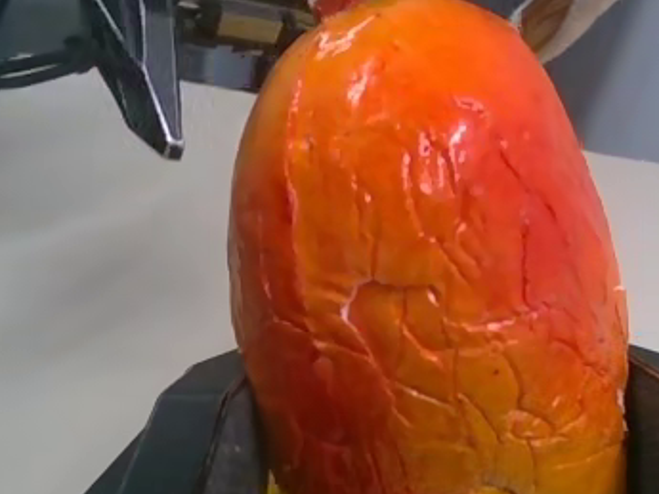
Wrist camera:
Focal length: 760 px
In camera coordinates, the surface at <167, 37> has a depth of 166 mm.
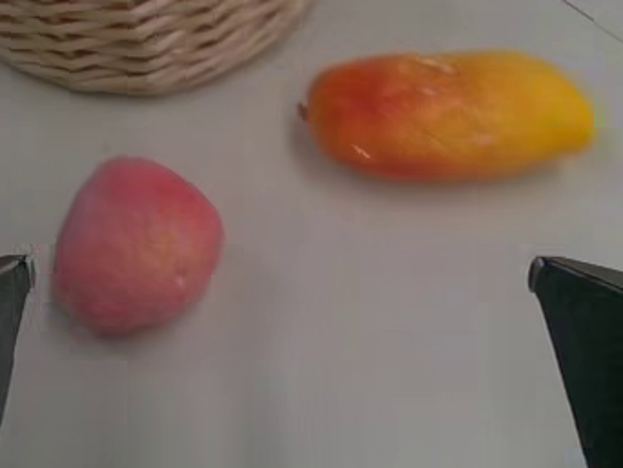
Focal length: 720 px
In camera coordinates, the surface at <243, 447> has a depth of 249 mm.
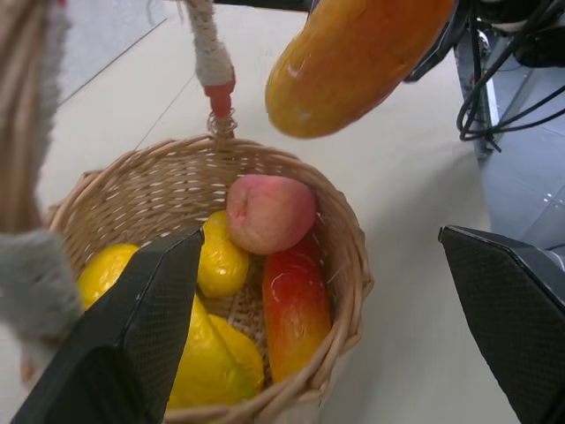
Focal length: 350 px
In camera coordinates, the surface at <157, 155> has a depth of 261 mm.
